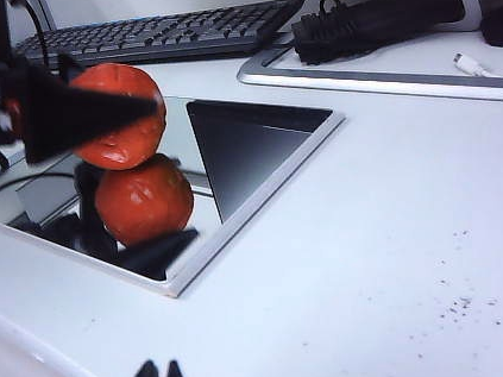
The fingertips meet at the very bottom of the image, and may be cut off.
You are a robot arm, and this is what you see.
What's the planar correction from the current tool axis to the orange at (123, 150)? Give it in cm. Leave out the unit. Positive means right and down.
(-5.6, 10.0)
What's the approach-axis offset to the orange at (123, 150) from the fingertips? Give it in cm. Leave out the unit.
24.7
